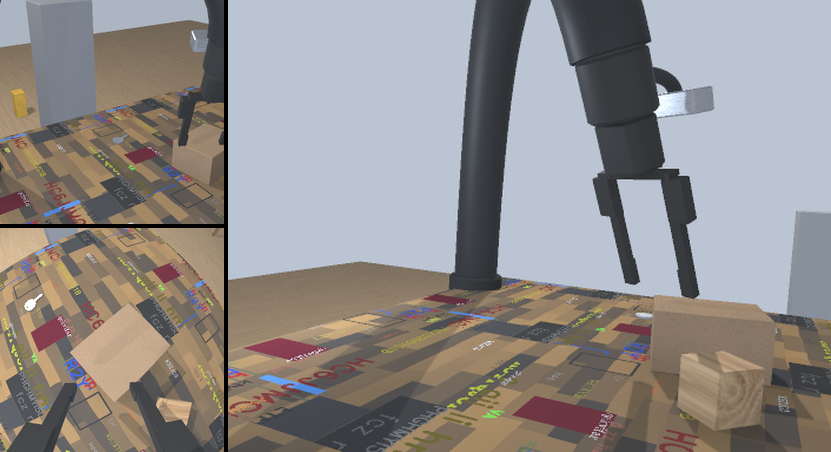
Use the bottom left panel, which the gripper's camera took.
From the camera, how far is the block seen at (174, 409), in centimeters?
roughly 19.1 cm
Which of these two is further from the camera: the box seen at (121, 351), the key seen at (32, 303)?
the key
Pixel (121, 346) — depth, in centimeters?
roughly 19.4 cm
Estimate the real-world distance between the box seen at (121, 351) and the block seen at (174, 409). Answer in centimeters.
roughly 11.8 cm
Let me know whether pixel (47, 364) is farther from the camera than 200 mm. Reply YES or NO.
YES
